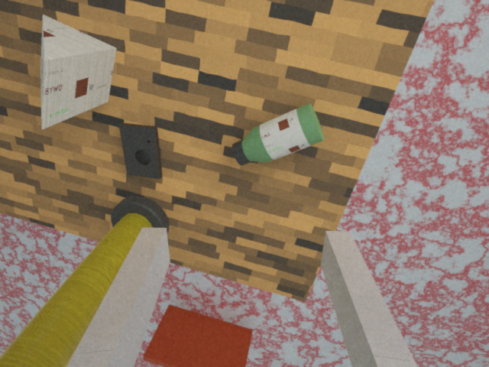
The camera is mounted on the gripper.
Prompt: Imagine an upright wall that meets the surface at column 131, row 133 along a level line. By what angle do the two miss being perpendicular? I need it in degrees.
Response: ~0 degrees.

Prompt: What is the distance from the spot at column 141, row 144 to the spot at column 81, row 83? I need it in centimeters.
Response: ~10.7 cm.

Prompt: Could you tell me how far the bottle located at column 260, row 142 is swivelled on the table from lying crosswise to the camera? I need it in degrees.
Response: ~27 degrees.

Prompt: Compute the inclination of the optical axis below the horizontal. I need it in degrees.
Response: ~60 degrees.

